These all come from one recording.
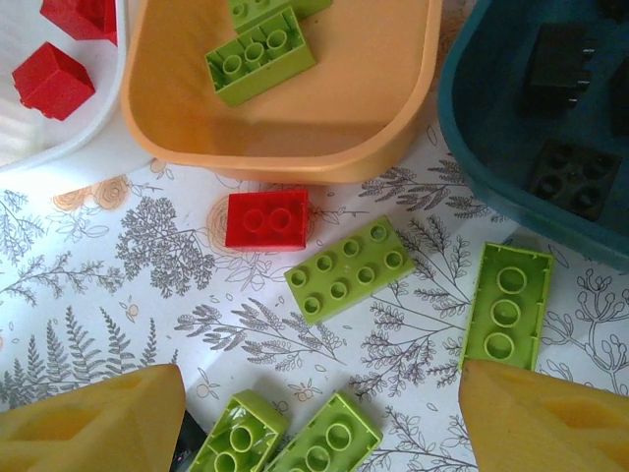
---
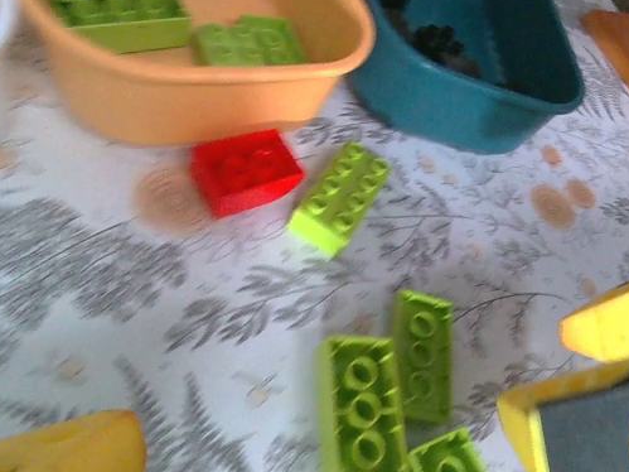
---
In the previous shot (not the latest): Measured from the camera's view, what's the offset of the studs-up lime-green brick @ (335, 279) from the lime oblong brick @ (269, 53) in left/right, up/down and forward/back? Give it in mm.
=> right 39 millimeters, down 137 millimeters, back 38 millimeters
